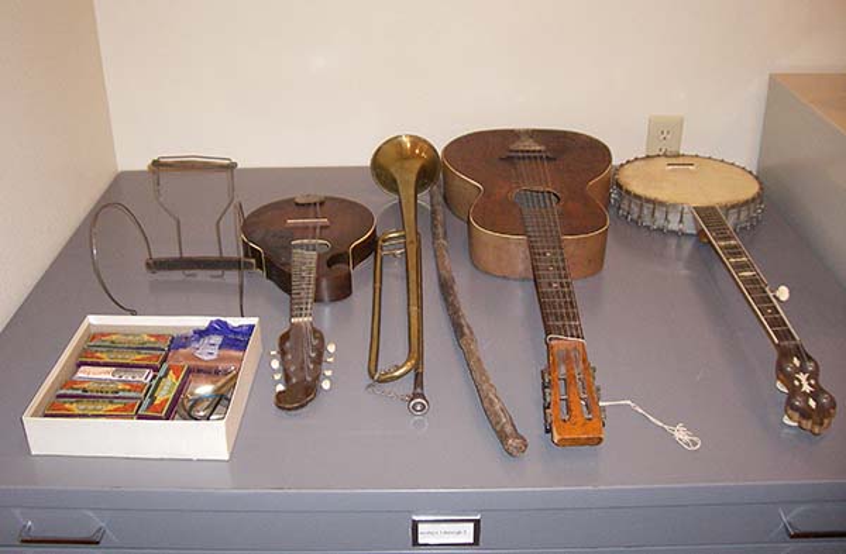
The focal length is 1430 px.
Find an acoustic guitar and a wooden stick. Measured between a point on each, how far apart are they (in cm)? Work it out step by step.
Acoustic guitar: pixel (542, 245), depth ~ 234.3 cm
Wooden stick: pixel (468, 336), depth ~ 223.5 cm
Difference in the image plane ~ 19.0 cm
Depth difference = 234.3 - 223.5 = 10.8 cm
Straight-line distance = sqrt(difference in the image plane**2 + depth difference**2) = sqrt(19.0**2 + 10.8**2) = 21.9 cm
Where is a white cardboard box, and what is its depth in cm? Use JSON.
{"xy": [137, 429], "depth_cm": 201.4}
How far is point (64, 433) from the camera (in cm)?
202.6
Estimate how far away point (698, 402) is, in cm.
213.4
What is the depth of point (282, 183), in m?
2.795
